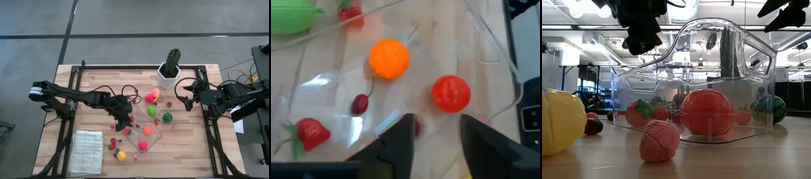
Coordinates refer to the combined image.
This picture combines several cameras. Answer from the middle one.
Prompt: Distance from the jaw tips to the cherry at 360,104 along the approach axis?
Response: Still 11.2 cm.

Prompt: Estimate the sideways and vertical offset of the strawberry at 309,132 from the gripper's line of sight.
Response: I'd say 11.8 cm left and 5.0 cm down.

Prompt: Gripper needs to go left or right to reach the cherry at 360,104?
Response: Left for the cherry at 360,104.

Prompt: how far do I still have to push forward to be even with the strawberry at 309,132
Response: Approx. 6.6 cm.

